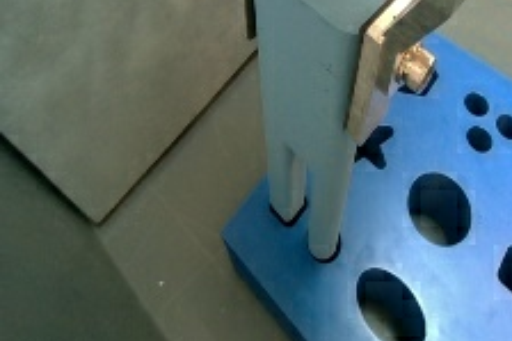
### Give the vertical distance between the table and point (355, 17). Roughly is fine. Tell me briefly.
Relative to the table, the height of point (355, 17) is 0.20 m.

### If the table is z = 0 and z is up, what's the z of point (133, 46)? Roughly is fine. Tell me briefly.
Point (133, 46) is 0.06 m above the table.

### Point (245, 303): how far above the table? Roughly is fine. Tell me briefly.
Relative to the table, the height of point (245, 303) is 0.00 m.

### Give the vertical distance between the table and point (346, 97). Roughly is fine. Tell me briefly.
Point (346, 97) is 0.18 m above the table.

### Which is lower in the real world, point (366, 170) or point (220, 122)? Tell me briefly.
Of point (366, 170) and point (220, 122), point (220, 122) is lower.

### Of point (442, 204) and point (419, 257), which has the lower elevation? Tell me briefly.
The one that's lower is point (442, 204).

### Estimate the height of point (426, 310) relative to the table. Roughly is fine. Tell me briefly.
Measured up from the table, point (426, 310) is at 0.05 m.

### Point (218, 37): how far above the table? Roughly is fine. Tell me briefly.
Point (218, 37) is 0.03 m above the table.

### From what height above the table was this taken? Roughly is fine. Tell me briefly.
The lens's height over the table is 0.27 m.

